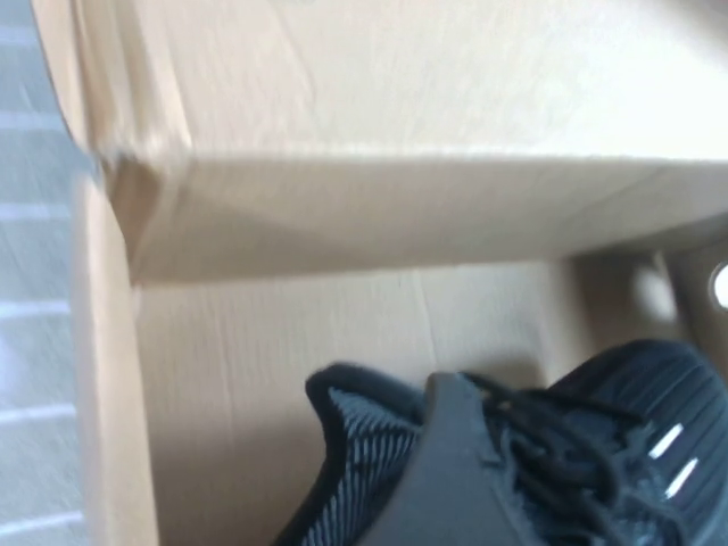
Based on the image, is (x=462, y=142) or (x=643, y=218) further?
(x=643, y=218)

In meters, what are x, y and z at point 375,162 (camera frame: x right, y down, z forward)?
(0.005, -0.037, 0.203)

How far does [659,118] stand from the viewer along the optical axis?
0.25m

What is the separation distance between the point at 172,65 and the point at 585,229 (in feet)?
0.65

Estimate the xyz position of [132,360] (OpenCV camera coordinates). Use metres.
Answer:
(-0.053, 0.017, 0.162)

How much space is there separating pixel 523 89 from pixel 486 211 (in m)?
0.05

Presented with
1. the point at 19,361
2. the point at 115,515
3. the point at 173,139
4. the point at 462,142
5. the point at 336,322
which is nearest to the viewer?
the point at 115,515

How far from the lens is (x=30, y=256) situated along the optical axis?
10.72 inches

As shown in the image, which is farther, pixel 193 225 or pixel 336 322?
pixel 336 322

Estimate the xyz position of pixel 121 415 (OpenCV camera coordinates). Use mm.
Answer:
(-53, 28, 155)

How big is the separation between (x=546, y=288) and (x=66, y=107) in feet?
0.84

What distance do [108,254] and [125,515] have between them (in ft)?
0.20

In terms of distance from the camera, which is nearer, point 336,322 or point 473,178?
point 473,178

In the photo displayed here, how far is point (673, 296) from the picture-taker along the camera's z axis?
15.39 inches

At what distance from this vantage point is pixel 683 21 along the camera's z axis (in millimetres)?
322

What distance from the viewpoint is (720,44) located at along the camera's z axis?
0.32 metres

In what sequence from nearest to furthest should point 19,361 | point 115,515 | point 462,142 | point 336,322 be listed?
point 115,515 < point 462,142 < point 19,361 < point 336,322

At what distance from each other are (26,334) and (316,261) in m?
0.12

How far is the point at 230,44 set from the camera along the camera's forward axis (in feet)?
0.69

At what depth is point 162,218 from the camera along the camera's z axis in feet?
0.70

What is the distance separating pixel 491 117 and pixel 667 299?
220 mm

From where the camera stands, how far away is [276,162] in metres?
0.19

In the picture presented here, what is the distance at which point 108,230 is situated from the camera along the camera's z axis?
16.6 centimetres
